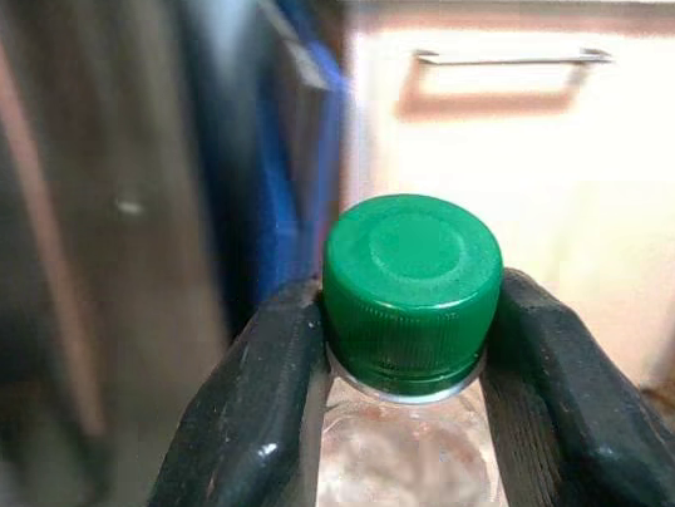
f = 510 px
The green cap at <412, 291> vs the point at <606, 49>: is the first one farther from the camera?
No.

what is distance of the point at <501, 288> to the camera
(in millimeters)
83 mm.

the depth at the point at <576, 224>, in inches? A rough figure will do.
26 in.

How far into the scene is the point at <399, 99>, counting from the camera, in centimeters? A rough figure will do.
52 cm.

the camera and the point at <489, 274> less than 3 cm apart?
No.

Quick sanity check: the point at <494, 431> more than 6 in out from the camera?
No.

